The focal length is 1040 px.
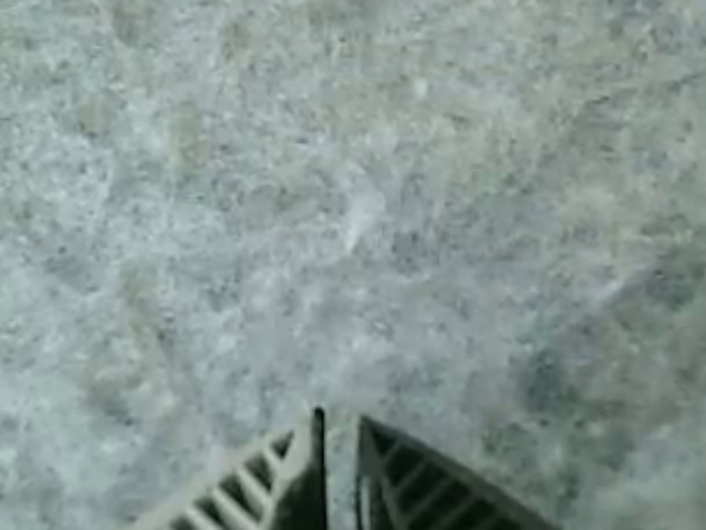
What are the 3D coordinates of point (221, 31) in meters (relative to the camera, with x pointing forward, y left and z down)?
(0.175, 0.021, -0.038)

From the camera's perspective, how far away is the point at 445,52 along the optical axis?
16.9cm

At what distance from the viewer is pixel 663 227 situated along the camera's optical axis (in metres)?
0.154

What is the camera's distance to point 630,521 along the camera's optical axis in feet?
0.466

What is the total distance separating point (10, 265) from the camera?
166 mm

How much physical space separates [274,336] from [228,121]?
0.037m

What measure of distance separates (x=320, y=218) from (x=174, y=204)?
0.076ft

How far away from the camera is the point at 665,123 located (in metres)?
0.160

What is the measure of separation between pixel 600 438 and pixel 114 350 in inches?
2.86

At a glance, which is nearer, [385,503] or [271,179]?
[385,503]

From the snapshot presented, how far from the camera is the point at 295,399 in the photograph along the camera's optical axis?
153 mm

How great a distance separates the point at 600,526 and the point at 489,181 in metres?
0.054

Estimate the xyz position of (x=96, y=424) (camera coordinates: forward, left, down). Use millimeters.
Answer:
(156, 37, 23)

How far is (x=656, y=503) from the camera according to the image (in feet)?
0.467

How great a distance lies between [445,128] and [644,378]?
5.0 centimetres

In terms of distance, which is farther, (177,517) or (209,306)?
(209,306)

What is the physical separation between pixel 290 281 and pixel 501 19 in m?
0.055

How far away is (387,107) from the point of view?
167 millimetres

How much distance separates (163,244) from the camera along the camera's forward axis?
16.4 centimetres

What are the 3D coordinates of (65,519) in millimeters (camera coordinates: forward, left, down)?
(153, 41, 36)

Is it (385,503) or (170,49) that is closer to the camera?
(385,503)
